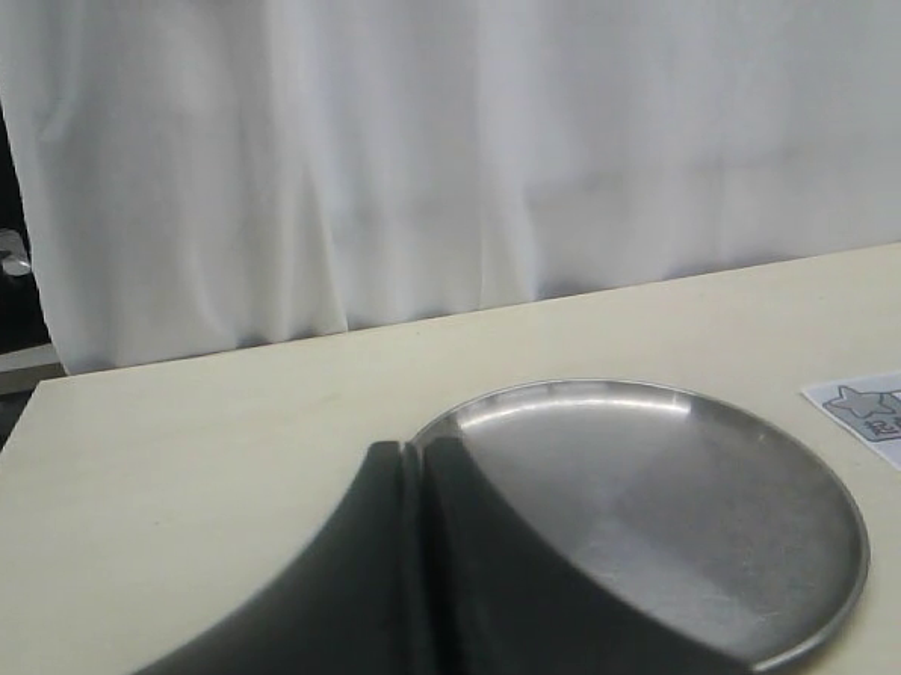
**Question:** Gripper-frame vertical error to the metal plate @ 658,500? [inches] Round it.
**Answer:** down: 7 inches

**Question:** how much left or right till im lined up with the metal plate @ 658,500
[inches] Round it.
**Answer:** right: 5 inches

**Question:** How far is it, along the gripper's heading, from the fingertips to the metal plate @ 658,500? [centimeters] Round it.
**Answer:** approximately 26 centimeters

